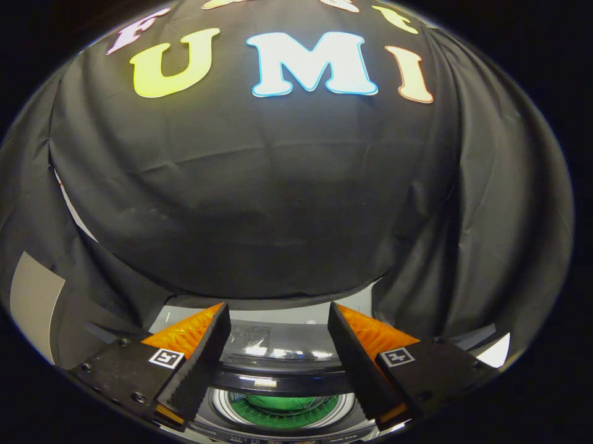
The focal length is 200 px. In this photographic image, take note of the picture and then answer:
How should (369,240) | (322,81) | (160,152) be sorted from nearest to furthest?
(322,81)
(160,152)
(369,240)

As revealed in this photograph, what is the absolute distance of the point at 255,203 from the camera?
0.666 metres

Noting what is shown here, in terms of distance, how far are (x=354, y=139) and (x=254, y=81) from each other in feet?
1.183

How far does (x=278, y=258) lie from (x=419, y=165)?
27.97 inches

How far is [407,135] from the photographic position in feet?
1.769

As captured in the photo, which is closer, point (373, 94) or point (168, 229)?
point (373, 94)

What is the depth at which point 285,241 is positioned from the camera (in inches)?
30.88

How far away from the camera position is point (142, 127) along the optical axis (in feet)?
1.392

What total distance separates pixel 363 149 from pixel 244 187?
0.411 metres

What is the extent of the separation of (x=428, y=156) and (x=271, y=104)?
594 mm

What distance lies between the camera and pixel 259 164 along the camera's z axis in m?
0.586

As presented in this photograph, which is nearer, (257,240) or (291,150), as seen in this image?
(291,150)

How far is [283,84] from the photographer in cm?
42.3

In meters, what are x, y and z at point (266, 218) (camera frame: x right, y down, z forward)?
(-0.107, -0.014, 0.711)

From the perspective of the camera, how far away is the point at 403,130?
1.728 feet

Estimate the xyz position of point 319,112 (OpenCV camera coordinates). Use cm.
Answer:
(7.1, -36.1, 48.8)

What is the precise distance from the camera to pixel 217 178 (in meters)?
0.594
